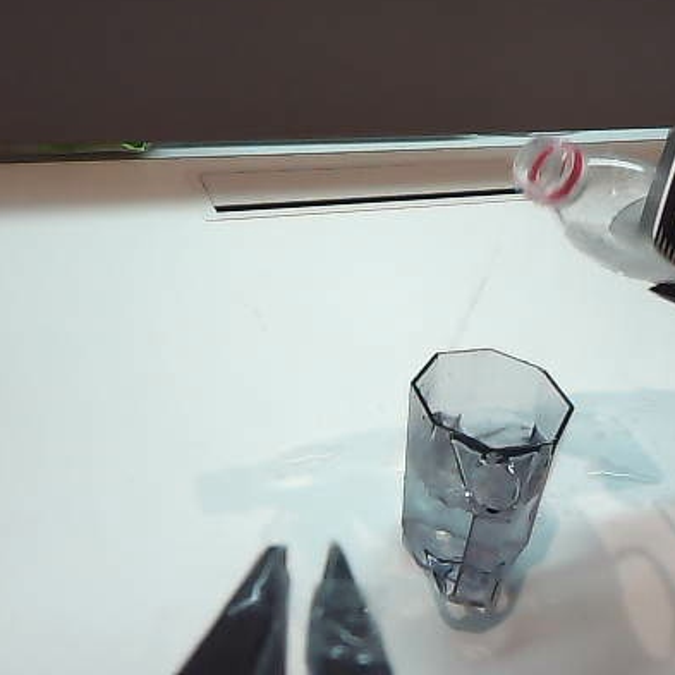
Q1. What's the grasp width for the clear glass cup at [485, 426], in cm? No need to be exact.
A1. Roughly 7 centimeters.

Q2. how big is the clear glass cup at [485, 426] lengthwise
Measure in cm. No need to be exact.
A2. close to 12 centimeters

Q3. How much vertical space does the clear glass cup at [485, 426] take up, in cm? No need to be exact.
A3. I'd say 11 centimeters.

